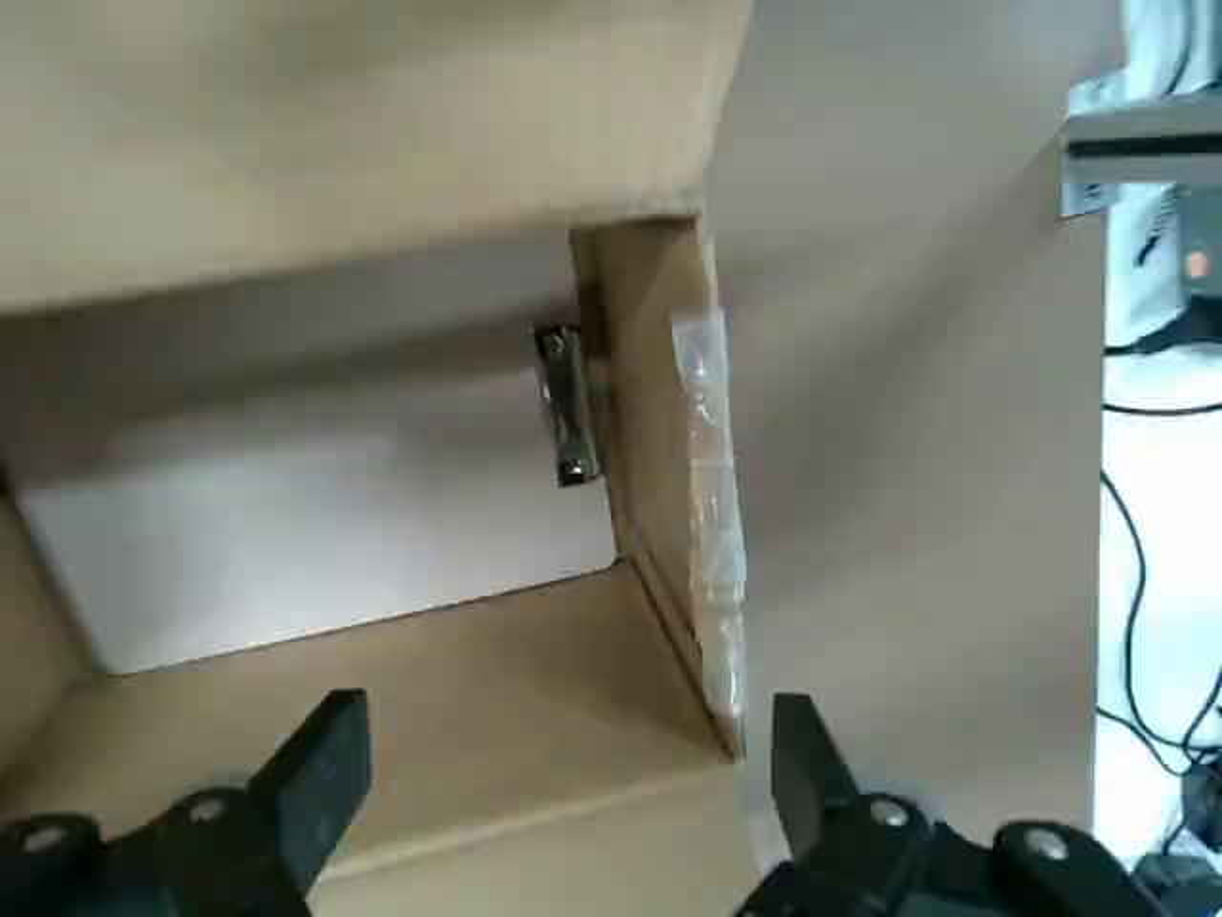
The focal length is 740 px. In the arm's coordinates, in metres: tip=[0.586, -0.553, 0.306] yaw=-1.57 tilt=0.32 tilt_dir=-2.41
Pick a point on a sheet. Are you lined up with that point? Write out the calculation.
Sheet: pixel (325, 516)
Going straight down, the gripper lands at: (495, 376)
Offset right in the image ≈ -0.105 m
Offset up in the image ≈ -0.079 m
Image right, in the arm's axes = (cos(yaw), sin(yaw)) = (cos(-1.57), sin(-1.57)) = (0.001, -1.000)
Image up, in the arm's axes = (-sin(yaw), cos(yaw)) = (1.000, 0.001)
Move = offset right × image right + offset up × image up = -0.105 × (0.001, -1.000) + (-0.079) × (1.000, 0.001) = (-0.079, 0.105) m
Goal = tip + move = (0.586, -0.553) + (-0.079, 0.105) = (0.507, -0.448) m
Length of the move = √((-0.079)² + 0.105²) = 0.131 m
Lined up (within 0.02 m)? 0.131 ≥ 0.02, so no
